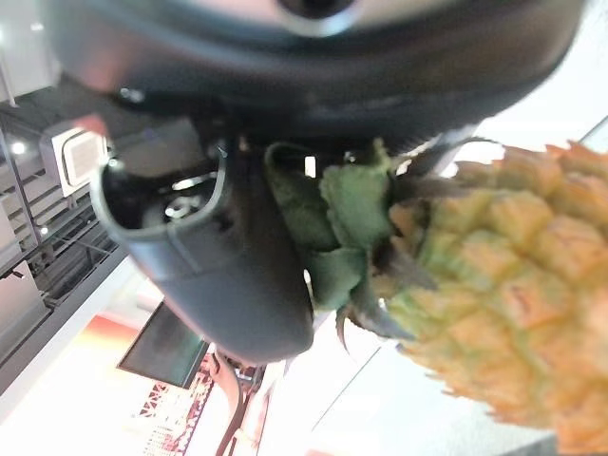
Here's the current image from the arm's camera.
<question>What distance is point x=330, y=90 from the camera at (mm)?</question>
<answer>around 50 mm</answer>
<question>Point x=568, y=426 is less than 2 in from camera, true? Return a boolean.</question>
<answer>false</answer>
